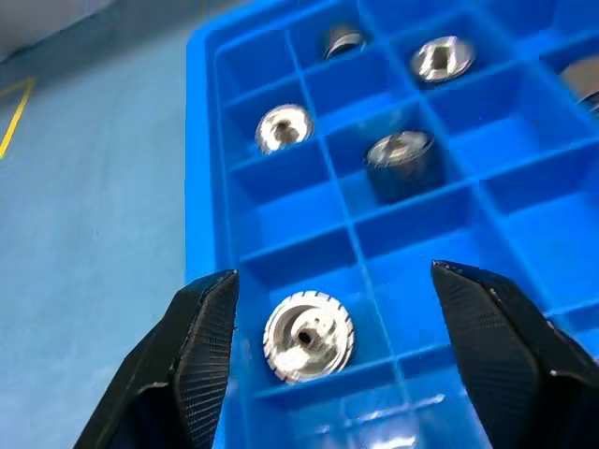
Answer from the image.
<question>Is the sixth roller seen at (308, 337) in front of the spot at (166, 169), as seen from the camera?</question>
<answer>Yes</answer>
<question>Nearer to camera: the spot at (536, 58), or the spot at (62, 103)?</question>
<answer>The spot at (536, 58)</answer>
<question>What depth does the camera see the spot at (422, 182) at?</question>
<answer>172mm</answer>
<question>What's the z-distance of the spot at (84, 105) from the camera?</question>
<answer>364mm</answer>
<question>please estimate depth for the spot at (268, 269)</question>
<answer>167mm</answer>
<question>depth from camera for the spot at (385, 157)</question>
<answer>175mm</answer>
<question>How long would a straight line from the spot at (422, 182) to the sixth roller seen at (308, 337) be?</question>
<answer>88mm</answer>
